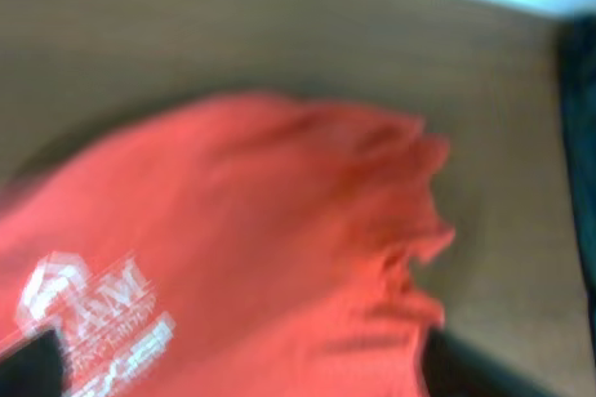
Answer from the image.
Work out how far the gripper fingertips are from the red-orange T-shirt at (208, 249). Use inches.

9.6 in

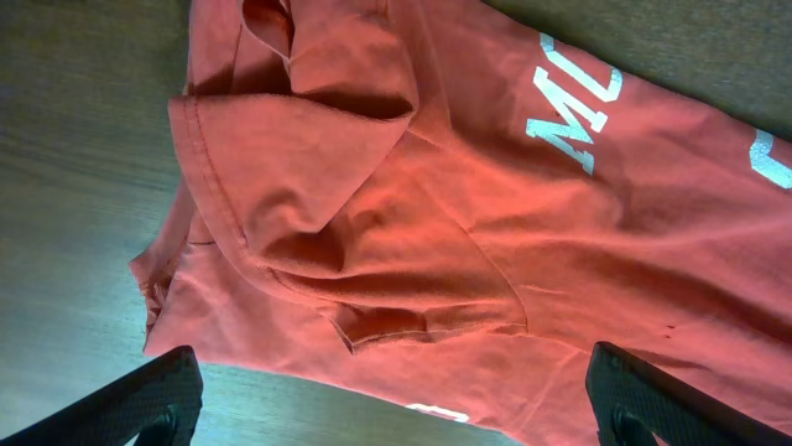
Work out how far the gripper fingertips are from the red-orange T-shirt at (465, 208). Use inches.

5.1 in

